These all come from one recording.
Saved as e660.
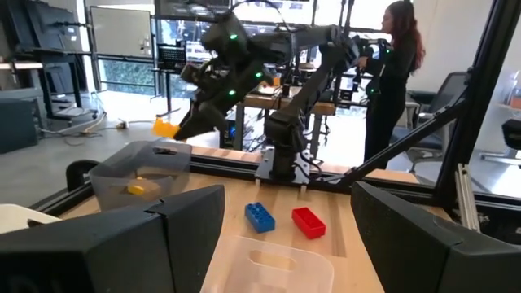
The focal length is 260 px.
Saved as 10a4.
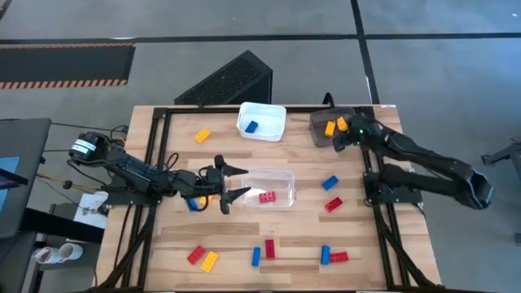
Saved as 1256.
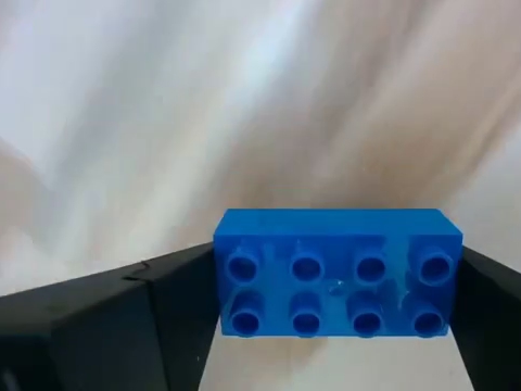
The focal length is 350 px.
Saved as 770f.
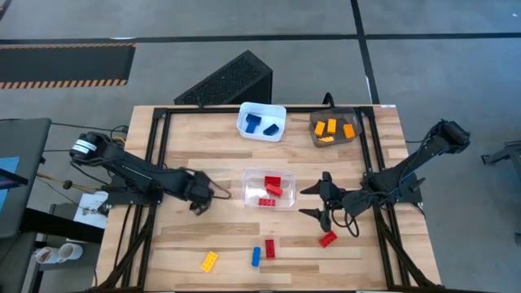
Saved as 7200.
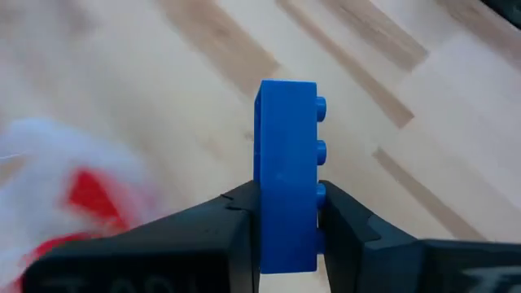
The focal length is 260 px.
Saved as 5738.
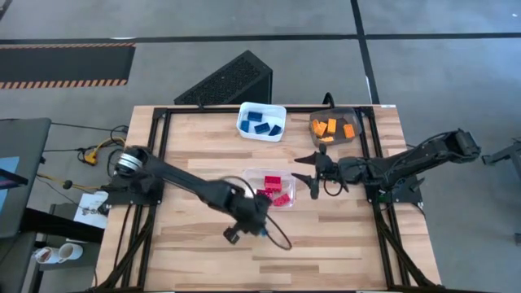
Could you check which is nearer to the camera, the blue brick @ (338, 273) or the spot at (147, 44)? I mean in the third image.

The blue brick @ (338, 273) and the spot at (147, 44) differ in depth, and the closer of them is the blue brick @ (338, 273).

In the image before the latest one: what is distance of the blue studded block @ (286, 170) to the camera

The scene depth at the blue studded block @ (286, 170) is 0.09 metres.

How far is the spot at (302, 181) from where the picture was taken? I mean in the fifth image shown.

The spot at (302, 181) lies at roughly 0.09 metres from the camera.

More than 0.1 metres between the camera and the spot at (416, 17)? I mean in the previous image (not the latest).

yes

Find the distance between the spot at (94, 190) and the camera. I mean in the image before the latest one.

The camera is separated from the spot at (94, 190) by 0.22 metres.

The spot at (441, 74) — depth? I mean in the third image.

From where the picture was taken, the spot at (441, 74) is about 0.11 metres away.

